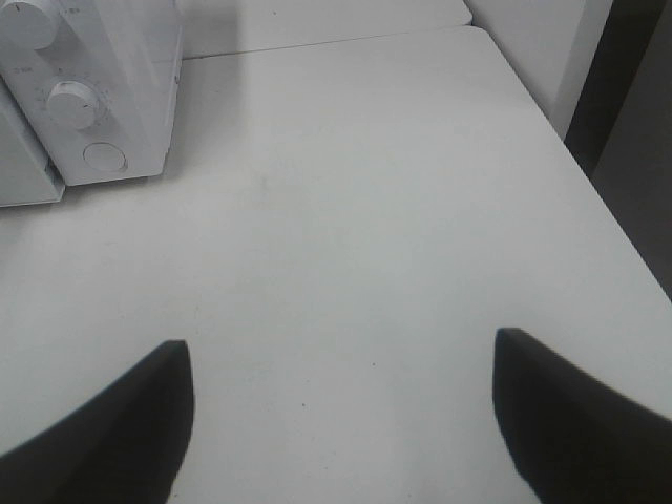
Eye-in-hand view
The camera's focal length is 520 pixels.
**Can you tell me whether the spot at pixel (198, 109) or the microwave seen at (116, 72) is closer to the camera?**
the microwave seen at (116, 72)

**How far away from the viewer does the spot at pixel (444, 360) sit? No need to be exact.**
roughly 15 inches

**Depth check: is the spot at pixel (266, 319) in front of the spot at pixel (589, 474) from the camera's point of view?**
no

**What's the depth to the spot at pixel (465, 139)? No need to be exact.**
roughly 21 inches

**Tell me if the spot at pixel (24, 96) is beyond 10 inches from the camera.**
yes

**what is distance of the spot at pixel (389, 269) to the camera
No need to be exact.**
roughly 17 inches

